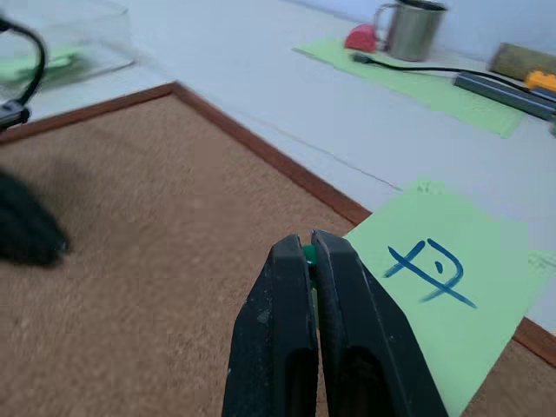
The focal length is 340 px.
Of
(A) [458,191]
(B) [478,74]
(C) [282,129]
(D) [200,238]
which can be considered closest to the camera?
(D) [200,238]

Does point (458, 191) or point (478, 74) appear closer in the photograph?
point (458, 191)

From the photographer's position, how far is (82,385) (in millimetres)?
148

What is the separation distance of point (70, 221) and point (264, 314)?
0.20m

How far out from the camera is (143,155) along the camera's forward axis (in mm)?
272

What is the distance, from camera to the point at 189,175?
25.6 cm

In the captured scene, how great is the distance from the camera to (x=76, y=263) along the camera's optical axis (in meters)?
0.19

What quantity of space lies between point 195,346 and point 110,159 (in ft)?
0.56

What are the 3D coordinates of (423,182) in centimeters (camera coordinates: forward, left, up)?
(29.2, -12.7, 2.3)

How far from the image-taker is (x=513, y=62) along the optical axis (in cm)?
48.5

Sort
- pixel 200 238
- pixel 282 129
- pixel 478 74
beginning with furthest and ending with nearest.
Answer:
pixel 478 74 > pixel 282 129 > pixel 200 238

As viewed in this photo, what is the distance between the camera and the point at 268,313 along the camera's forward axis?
0.219 ft

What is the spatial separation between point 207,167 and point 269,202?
0.201ft

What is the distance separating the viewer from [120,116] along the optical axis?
311 mm

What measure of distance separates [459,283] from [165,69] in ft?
1.28

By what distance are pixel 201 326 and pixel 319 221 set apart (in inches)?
4.07

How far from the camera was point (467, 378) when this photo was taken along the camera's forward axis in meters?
0.16

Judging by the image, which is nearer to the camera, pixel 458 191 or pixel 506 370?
pixel 506 370

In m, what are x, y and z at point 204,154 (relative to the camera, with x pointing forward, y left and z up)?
(0.278, 0.056, 0.045)

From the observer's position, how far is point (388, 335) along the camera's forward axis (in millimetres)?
62

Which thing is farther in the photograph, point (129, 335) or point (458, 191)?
point (458, 191)

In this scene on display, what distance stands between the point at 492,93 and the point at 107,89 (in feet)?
1.52

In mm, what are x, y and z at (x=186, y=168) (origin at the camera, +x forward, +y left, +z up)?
(263, 67, 32)
